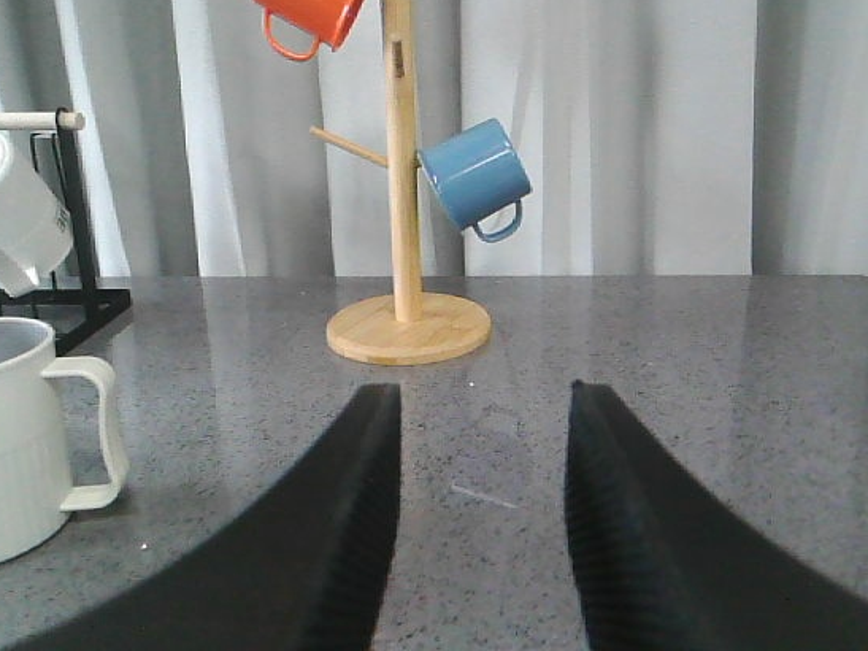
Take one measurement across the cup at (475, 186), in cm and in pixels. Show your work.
Actual size: about 6.7 cm
Opposite edges: (442, 203), (521, 164)
Apparent size = sqrt((521 - 442)^2 + (203 - 164)^2) = 88 px
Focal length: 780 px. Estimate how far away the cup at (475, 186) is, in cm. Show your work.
Depth = focal length * actual size / apparent size = 780 * 6.7 / 88 = 59.4 cm
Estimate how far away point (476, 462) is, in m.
0.446
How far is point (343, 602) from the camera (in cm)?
7.4
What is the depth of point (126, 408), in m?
0.516
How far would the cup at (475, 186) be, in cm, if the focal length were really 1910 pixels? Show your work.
Depth = focal length * actual size / apparent size = 1910 * 6.7 / 88 = 145.4 cm
